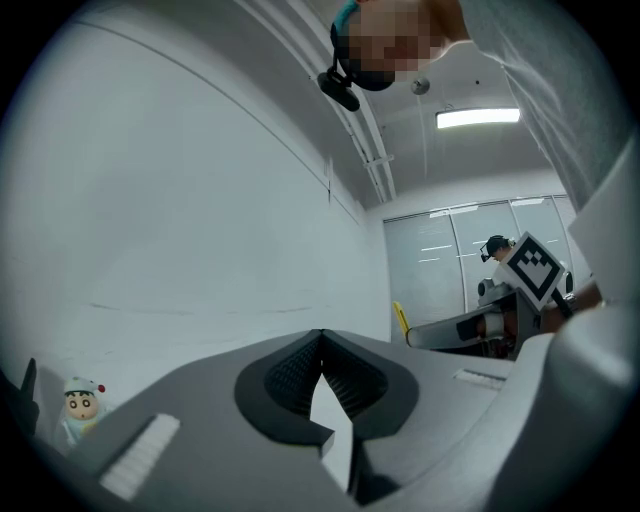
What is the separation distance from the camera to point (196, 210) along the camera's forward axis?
447 mm

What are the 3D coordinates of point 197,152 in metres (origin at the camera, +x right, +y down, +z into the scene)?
(-0.492, -0.424, 0.436)

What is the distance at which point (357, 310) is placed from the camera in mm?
1587

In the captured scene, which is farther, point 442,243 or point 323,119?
point 442,243

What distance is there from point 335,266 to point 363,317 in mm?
885

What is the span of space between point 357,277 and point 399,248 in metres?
0.981

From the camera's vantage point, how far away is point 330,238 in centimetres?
128.2

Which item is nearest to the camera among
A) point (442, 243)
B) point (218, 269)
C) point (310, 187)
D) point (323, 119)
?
point (218, 269)

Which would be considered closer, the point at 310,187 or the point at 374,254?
the point at 310,187

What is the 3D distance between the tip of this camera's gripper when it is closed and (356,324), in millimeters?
1602

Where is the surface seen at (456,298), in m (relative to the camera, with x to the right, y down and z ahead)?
(1.814, 0.547, 1.568)

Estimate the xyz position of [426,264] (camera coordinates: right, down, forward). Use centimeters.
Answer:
(151.6, 10.2, 189.0)

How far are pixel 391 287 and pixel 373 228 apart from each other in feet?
3.274

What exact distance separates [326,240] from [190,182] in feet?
3.181

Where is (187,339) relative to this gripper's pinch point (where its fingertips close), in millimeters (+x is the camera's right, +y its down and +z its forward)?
(-439, 215, 253)

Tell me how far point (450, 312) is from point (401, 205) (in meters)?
1.769

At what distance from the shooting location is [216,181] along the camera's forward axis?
51.5cm

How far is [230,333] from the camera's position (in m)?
0.496

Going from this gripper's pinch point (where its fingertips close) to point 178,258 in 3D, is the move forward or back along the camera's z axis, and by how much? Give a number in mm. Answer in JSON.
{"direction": "forward", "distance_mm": 276}

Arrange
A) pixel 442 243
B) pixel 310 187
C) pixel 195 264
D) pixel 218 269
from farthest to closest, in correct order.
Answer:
pixel 442 243
pixel 310 187
pixel 218 269
pixel 195 264

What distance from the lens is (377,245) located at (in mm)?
2311

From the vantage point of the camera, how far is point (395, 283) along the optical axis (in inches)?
81.47

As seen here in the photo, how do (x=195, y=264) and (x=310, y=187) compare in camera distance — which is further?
(x=310, y=187)

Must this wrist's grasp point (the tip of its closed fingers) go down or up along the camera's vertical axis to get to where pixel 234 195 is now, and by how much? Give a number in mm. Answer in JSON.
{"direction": "up", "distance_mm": 326}

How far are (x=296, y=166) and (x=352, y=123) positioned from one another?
81.5cm

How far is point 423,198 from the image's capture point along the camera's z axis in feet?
6.763

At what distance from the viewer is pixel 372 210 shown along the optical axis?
8.234 ft
